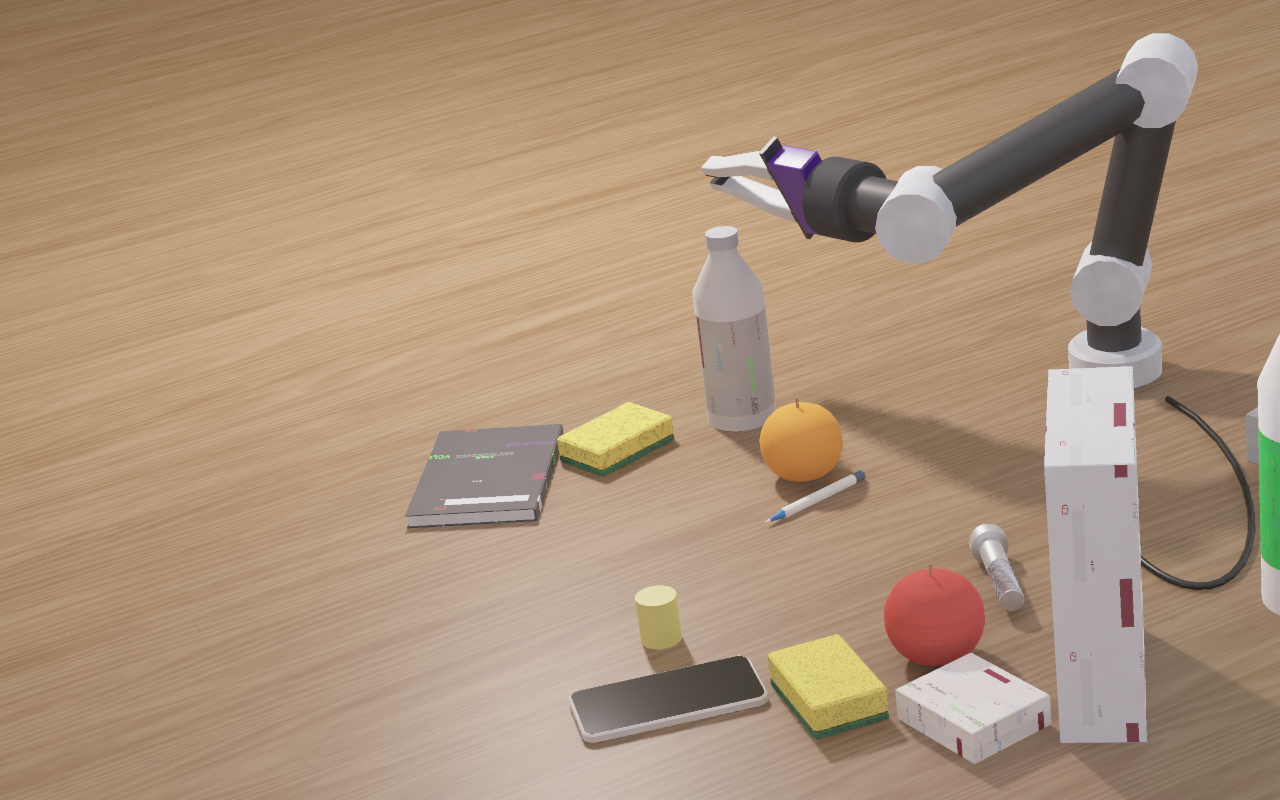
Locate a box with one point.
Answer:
[973,707]

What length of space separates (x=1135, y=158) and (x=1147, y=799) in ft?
2.355

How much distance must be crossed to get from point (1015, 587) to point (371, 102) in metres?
1.721

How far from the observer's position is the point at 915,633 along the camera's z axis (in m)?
1.902

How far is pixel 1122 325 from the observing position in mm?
2331

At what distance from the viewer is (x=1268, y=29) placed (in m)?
3.288

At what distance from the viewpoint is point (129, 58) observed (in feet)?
12.567

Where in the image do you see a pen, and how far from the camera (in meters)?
(818, 496), 2.207 meters

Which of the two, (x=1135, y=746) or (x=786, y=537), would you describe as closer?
(x=1135, y=746)

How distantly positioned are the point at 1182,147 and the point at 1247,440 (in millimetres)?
821

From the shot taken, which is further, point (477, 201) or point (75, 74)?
point (75, 74)

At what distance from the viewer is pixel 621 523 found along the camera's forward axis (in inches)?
87.42

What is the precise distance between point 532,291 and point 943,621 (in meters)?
0.968

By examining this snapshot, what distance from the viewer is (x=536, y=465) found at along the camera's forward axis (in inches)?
91.31

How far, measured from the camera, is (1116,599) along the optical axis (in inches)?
69.34

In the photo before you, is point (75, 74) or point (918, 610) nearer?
point (918, 610)

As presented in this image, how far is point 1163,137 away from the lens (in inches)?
88.45

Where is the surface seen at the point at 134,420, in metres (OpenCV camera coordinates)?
(-0.516, 0.021, 2.560)

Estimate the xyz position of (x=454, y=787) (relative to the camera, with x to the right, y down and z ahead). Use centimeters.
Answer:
(-13.8, 28.8, 186.3)
